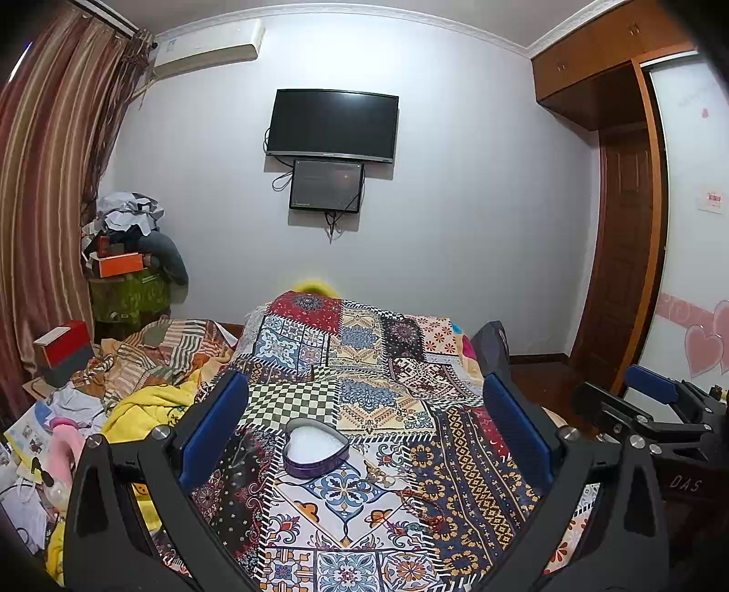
Looking through the camera, the surface at (475, 203) is about 1.58 metres away.
From where the picture was taken, the surface at (537, 109) is about 1.43 metres away.
The surface at (510, 152) lies at a distance from the surface at (560, 395) of about 1.68 metres.
The 3D distance between the surface at (537, 109) and the surface at (475, 203) comes to 0.99 metres.
The surface at (421, 80) has a depth from the camera of 1.36 metres.
